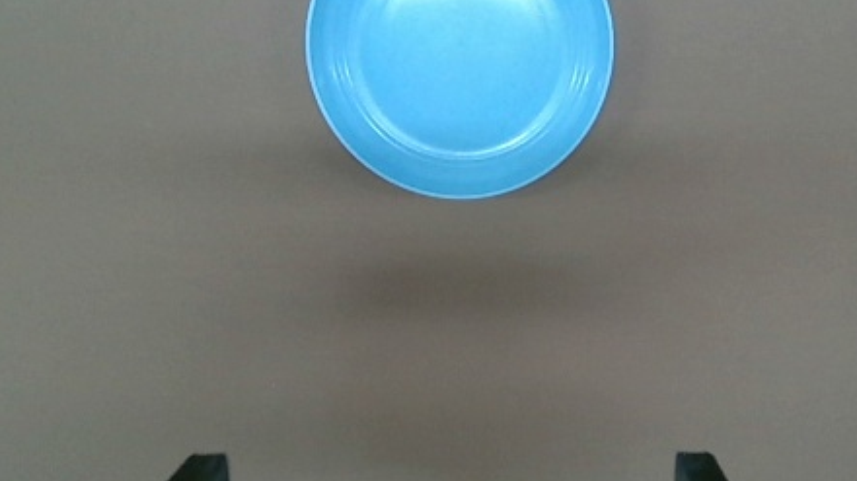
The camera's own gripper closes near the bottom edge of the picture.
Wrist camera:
What is the depth value of the blue plate @ (460, 28)? Report lengths in millimetres. Digits only. 501
Using the camera on the wrist, should the hand be nudged up or down to point right at the blue plate @ (460, 28)? up
